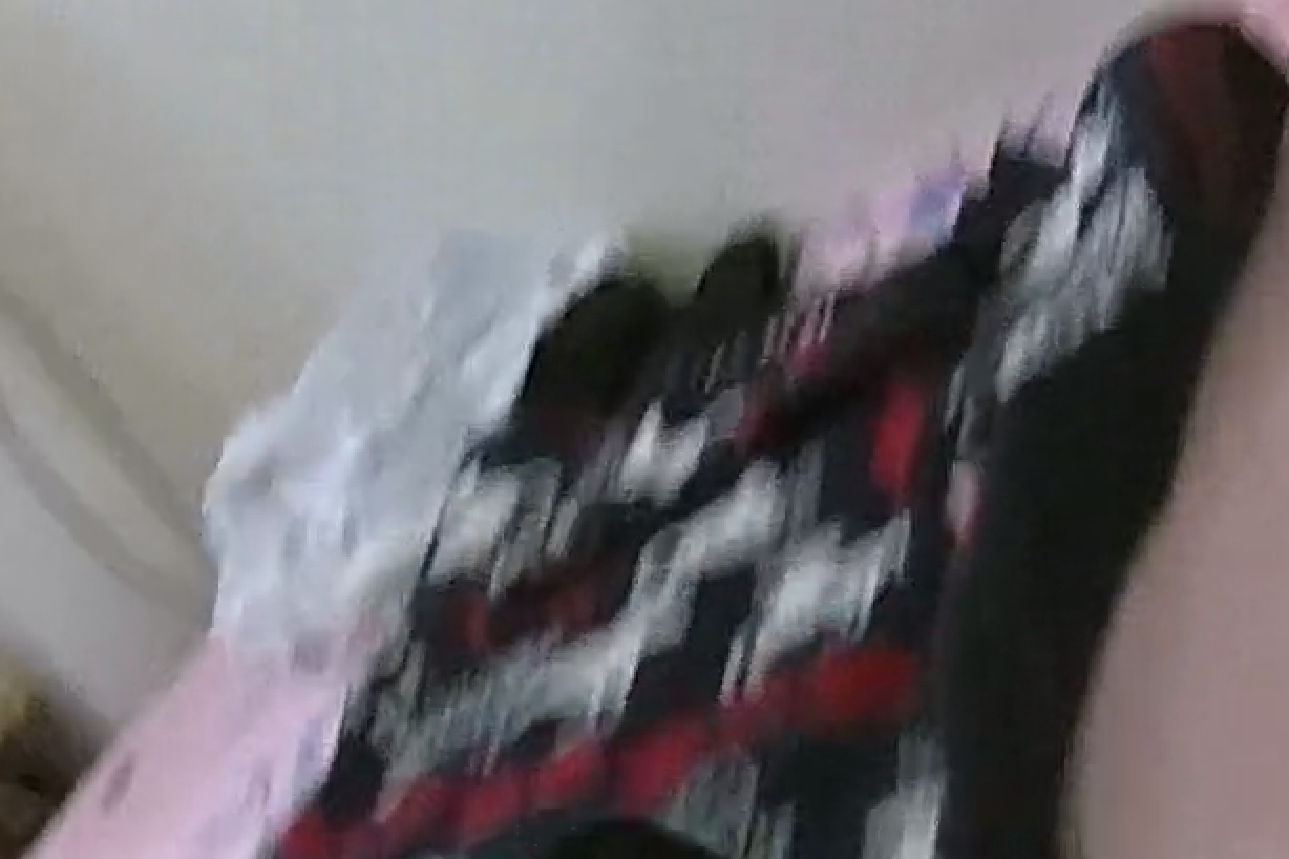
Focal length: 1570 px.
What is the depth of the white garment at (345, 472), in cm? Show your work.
True size: about 24.3 cm
Opposite edges: (238, 648), (490, 236)
Size in pixels = sqrt((490 - 238)^2 + (648 - 236)^2) = 483 px
Distance = focal length * true size / size in pixels = 1570 * 24.3 / 483 = 79.0 cm
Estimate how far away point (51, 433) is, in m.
1.044
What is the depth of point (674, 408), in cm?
56.9
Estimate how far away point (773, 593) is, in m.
0.418
